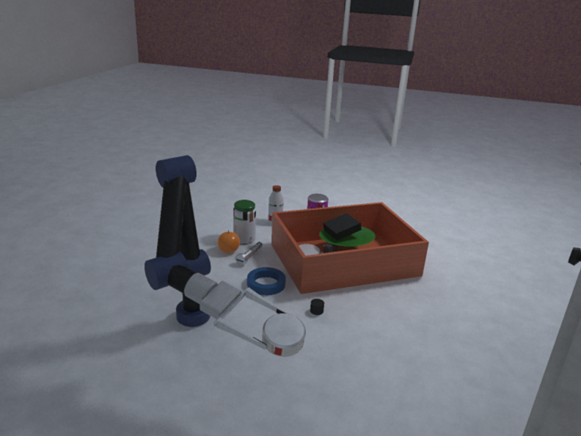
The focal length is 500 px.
which one is more distant the bottle at (275, 202) or the can at (283, 335)
A. the bottle B. the can
=> A
Which lies at a shorter distance from the camera: the box at (342, 226) or the spot at pixel (296, 200)?
A. the spot at pixel (296, 200) B. the box at (342, 226)
=> B
Please tell me whether the spot at pixel (575, 353) or the spot at pixel (389, 225) is farther from the camera.
A. the spot at pixel (389, 225) B. the spot at pixel (575, 353)
=> A
What depth would a depth sensor at the camera report for the spot at pixel (312, 286)?
A. 342 cm B. 144 cm C. 222 cm D. 527 cm
=> B
If I'm looking through this camera, how far away is the spot at pixel (315, 220)?
A. 170 cm B. 97 cm C. 55 cm D. 298 cm
=> A
